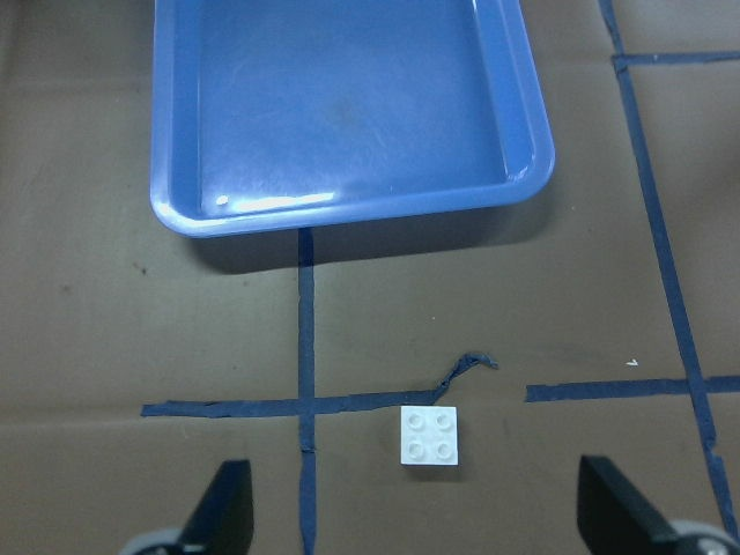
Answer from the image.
Comparing how far the blue tray and the white block are from the camera, the farther is the blue tray.
Measured across, the white block comes to 1.2 inches.
